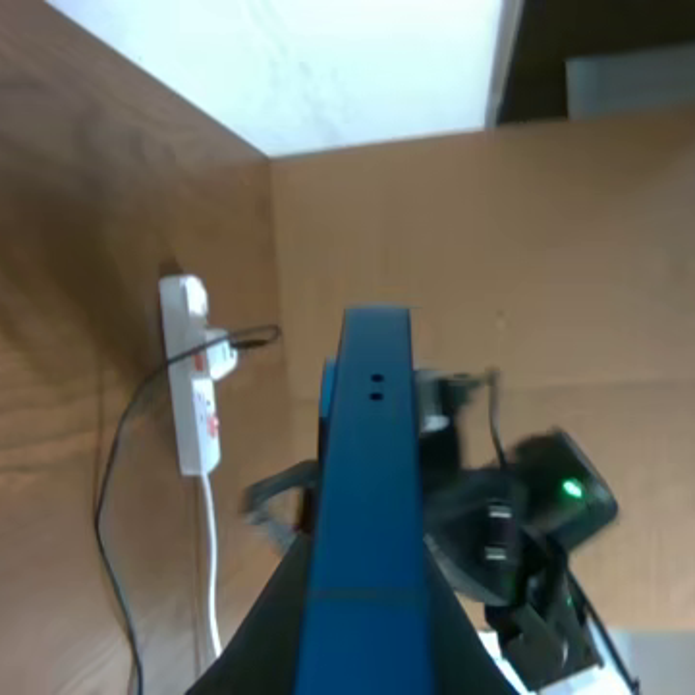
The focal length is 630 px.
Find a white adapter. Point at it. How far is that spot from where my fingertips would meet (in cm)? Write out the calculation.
Where the fingertips would meet: at (359, 570), depth ≈ 9.5 cm
White adapter: at (203, 367), depth ≈ 62.2 cm
Forward = object depth − fingertip depth = 62.2 − 9.5 = 52.7 cm
Right of the fingertips ≈ -16.0 cm
Down from the fingertips ≈ -1.4 cm
Total distance = √(forward² + right² + down²) = √(52.7² + (-16.0)² + (-1.4)²) = 55.1 cm
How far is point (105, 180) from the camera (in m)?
0.554
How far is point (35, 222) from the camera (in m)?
0.454
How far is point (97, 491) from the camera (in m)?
0.507
